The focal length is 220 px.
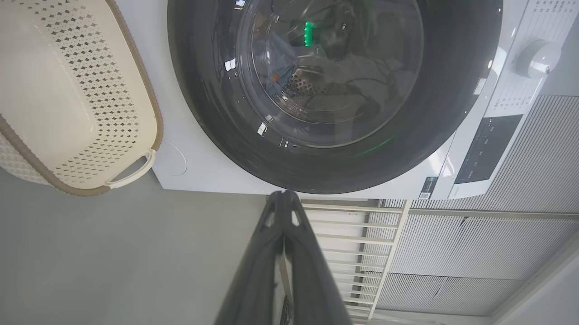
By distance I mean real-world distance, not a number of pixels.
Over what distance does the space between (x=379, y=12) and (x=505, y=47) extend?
18.7 cm

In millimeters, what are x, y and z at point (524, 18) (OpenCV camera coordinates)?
(322, -192, 278)

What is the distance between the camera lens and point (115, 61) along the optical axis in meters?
0.36

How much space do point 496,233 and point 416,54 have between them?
5.383 ft

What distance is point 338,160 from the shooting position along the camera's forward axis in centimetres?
41.0

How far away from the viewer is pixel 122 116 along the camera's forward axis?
0.41m

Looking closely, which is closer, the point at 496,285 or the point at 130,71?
the point at 130,71

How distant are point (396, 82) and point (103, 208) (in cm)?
59.4

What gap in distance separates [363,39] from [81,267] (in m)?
0.64

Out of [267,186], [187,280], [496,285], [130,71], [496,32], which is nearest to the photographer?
[496,32]

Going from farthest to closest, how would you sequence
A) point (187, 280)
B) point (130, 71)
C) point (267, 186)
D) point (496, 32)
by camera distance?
point (187, 280) > point (267, 186) > point (130, 71) > point (496, 32)

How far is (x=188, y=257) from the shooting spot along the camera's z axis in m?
0.72

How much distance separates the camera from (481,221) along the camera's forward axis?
133.3 centimetres

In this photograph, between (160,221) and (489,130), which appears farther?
(160,221)

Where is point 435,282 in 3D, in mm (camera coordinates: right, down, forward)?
(1124, 959, 1652)

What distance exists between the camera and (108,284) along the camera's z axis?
0.43 meters

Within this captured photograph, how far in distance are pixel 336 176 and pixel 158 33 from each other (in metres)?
0.39

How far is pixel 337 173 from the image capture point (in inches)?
16.39

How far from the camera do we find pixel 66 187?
27.3 cm

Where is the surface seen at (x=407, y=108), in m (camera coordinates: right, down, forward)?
(0.194, -0.082, 0.360)

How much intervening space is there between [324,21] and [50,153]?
19.64 inches

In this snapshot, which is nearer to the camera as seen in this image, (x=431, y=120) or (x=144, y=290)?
(x=431, y=120)

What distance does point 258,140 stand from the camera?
0.41 m
